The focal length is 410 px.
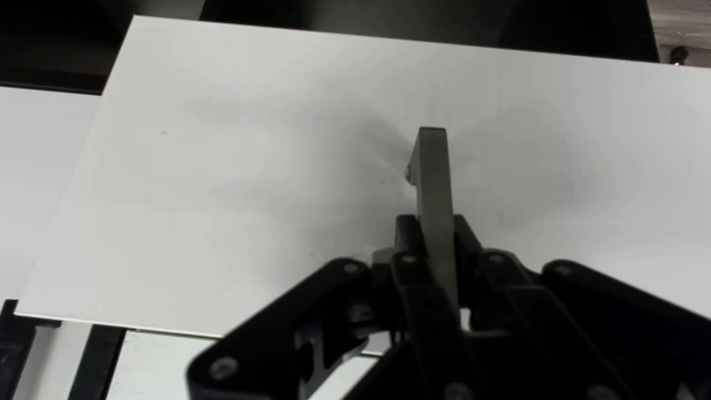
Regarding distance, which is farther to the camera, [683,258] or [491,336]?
[683,258]

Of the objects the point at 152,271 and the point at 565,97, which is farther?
the point at 565,97

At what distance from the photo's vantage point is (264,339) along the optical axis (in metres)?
0.091

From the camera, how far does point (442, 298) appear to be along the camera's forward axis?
10.0 centimetres

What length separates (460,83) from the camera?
0.220 meters

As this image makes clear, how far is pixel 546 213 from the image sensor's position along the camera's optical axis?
19.3cm

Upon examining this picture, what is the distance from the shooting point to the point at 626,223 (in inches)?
7.53

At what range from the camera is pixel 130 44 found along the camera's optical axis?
228 millimetres

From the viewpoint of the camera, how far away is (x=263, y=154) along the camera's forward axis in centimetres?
20.4

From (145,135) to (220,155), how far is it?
4.1cm

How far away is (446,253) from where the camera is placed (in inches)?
5.63

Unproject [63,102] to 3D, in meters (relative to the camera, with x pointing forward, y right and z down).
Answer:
(0.318, -0.229, -0.077)

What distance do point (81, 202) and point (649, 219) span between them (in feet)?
0.875

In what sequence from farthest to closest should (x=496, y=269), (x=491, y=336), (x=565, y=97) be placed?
(x=565, y=97), (x=496, y=269), (x=491, y=336)

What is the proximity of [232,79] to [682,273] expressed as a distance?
23.8 cm

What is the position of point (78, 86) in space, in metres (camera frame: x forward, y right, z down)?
(0.316, -0.217, -0.089)

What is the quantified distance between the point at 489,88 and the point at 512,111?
0.060ft

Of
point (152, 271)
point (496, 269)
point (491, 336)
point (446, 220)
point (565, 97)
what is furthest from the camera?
point (565, 97)

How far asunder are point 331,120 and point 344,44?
0.050m

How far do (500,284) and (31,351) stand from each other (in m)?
0.274

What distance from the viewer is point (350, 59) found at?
0.226 m

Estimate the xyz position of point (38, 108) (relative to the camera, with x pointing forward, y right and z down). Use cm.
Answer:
(31.7, -24.8, -7.2)

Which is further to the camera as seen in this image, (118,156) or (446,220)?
(118,156)
